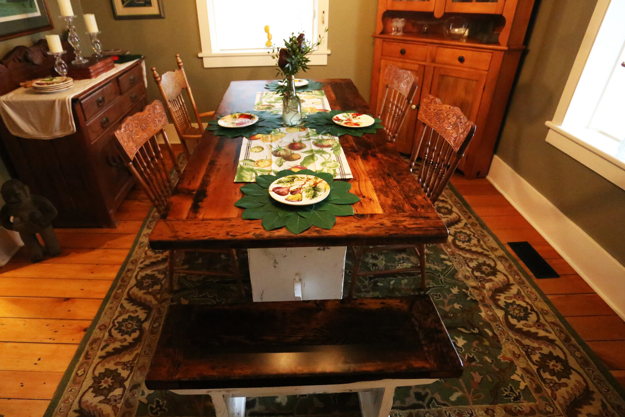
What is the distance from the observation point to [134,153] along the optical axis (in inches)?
59.9

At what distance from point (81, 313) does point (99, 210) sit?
2.60ft

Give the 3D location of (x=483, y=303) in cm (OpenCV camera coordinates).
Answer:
(87, 49, 194)

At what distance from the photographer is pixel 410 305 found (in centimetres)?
131

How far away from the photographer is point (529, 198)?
8.55ft

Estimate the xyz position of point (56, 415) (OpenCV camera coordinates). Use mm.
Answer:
(-1003, 810, 1359)

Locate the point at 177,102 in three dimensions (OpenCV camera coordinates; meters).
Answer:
(-0.89, -0.69, 2.38)

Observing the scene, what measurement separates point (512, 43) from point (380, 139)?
5.02 ft

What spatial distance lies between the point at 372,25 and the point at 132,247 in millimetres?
2723

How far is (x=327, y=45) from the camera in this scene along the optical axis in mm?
3405

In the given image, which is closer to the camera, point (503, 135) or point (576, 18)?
point (576, 18)

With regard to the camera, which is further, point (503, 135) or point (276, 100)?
point (503, 135)

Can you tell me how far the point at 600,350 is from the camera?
171 cm

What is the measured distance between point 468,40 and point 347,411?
2696 millimetres

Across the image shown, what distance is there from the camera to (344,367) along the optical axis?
3.58 ft

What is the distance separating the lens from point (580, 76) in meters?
2.19

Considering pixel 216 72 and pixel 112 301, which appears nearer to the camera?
pixel 112 301

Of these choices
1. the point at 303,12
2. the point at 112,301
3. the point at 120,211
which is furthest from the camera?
the point at 303,12

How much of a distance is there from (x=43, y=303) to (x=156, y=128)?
1106 mm

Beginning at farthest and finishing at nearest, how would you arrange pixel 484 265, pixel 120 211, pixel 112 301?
pixel 120 211 → pixel 484 265 → pixel 112 301

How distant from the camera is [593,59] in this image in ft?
7.03

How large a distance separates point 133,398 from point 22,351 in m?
0.64

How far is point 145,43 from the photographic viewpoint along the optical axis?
10.7ft
